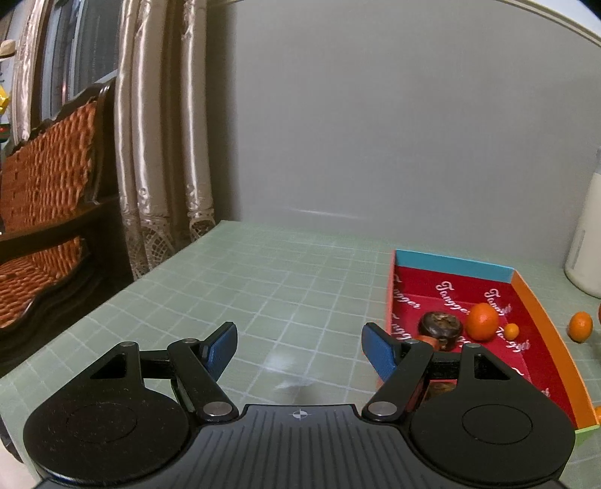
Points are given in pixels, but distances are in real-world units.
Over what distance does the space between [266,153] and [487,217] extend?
1.513 ft

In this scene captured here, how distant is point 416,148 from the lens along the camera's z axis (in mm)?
447

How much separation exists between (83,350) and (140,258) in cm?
36.9

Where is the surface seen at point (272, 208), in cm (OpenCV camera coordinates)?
(-5.9, -11.1, 59.6)

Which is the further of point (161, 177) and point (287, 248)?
point (161, 177)

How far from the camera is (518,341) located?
226mm

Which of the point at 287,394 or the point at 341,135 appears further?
the point at 341,135

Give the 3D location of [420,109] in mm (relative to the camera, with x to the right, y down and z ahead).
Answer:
(215, -267, 415)

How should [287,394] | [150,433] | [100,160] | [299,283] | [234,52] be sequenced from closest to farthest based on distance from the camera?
1. [150,433]
2. [287,394]
3. [299,283]
4. [234,52]
5. [100,160]

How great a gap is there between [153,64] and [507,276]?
684 millimetres

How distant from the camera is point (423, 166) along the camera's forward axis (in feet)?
1.493

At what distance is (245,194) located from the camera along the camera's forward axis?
60.4cm

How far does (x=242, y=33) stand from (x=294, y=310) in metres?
0.573

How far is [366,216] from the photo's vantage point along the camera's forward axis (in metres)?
0.533

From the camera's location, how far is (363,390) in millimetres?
203

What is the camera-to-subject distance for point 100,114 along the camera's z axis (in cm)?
48.8

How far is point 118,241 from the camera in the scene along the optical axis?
22.52 inches

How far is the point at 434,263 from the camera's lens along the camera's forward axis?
30.2 cm

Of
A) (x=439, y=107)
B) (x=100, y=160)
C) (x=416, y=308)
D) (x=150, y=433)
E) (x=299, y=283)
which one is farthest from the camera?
(x=100, y=160)

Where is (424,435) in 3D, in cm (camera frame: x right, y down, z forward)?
(2.7, 3.9, 4.8)

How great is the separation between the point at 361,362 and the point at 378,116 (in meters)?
0.421

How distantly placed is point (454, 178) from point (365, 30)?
0.325 m

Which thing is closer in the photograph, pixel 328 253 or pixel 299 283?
pixel 299 283
